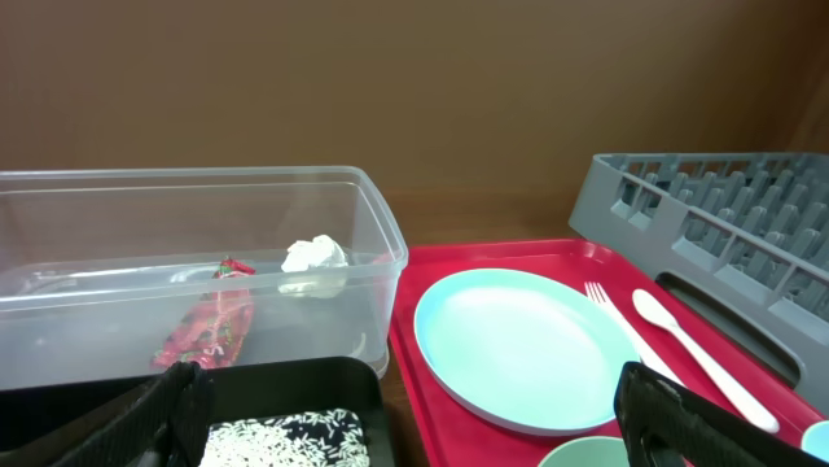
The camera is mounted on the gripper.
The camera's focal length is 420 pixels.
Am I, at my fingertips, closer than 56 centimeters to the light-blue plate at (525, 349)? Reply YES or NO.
YES
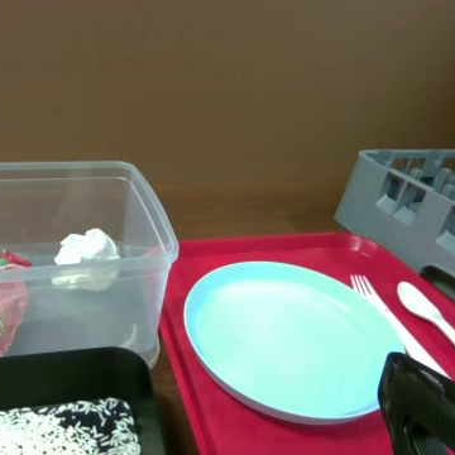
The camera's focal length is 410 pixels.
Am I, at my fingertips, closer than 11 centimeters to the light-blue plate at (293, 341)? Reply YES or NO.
NO
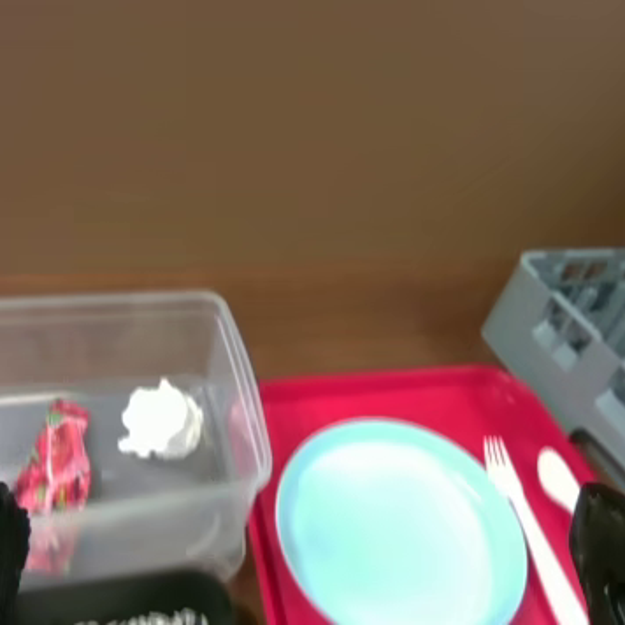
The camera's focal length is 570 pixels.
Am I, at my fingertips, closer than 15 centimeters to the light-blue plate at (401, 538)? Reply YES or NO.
NO
